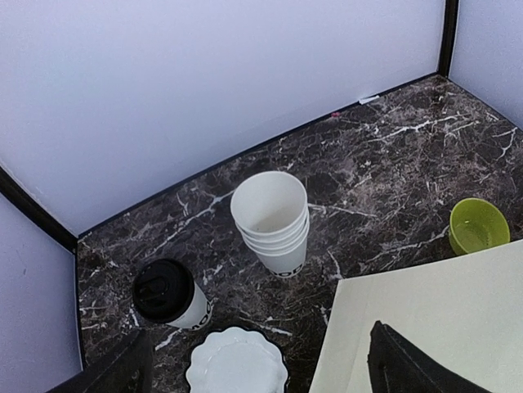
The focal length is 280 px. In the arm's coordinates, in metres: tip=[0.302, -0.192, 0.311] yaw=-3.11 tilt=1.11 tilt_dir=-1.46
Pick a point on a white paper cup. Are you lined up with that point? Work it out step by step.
White paper cup: at (270, 201)
Spot straight below the gripper: (302, 378)
Error right in the image ≈ -0.015 m
Error up in the image ≈ 0.199 m
Image right, in the arm's axes = (cos(yaw), sin(yaw)) = (cos(-3.11), sin(-3.11)) = (-1.000, -0.032)
Image up, in the arm's axes = (-sin(yaw), cos(yaw)) = (0.032, -1.000)
Move = error right × image right + error up × image up = -0.015 × (-1.000, -0.032) + 0.199 × (0.032, -1.000) = (0.021, -0.199) m
Target = tip + move = (0.302, -0.192) + (0.021, -0.199) = (0.323, -0.391) m
Length of the move = √(0.021² + (-0.199)²) = 0.200 m
Lined up (within 0.02 m)? 0.200 ≥ 0.02, so no
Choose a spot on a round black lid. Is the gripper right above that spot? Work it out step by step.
Round black lid: at (164, 284)
Spot straight below the gripper: (302, 378)
Error right in the image ≈ -0.153 m
Error up in the image ≈ 0.107 m
Image right, in the arm's axes = (cos(yaw), sin(yaw)) = (cos(-3.11), sin(-3.11)) = (-1.000, -0.032)
Image up, in the arm's axes = (-sin(yaw), cos(yaw)) = (0.032, -1.000)
Move = error right × image right + error up × image up = -0.153 × (-1.000, -0.032) + 0.107 × (0.032, -1.000) = (0.156, -0.102) m
Target = tip + move = (0.302, -0.192) + (0.156, -0.102) = (0.458, -0.294) m
Length of the move = √(0.156² + (-0.102)²) = 0.186 m
Lined up (within 0.02 m)? 0.186 ≥ 0.02, so no
